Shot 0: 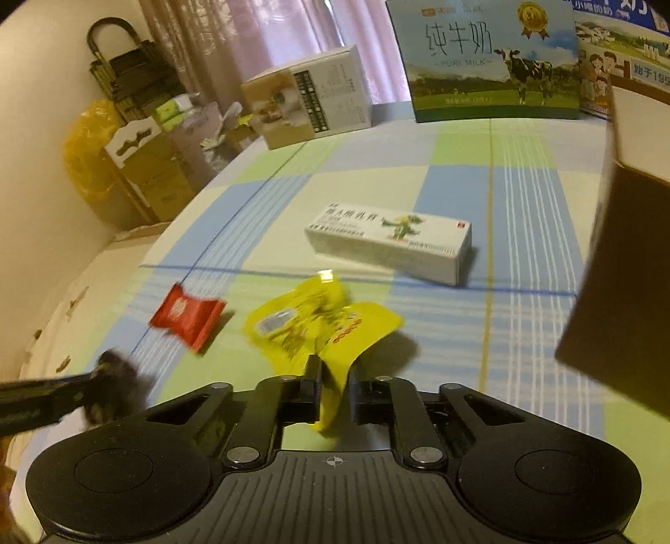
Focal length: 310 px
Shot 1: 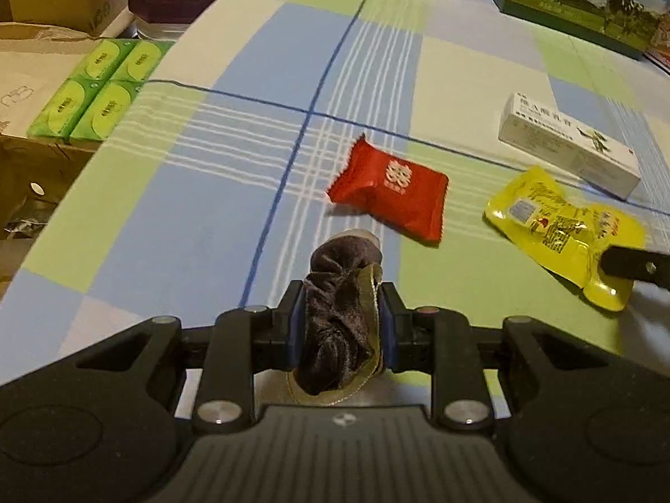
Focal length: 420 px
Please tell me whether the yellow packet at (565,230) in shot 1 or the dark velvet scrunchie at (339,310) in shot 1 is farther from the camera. The yellow packet lies farther out.
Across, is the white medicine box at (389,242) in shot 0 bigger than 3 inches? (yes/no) No.
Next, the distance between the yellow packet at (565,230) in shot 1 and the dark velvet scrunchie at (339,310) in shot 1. 6.8 inches or so.
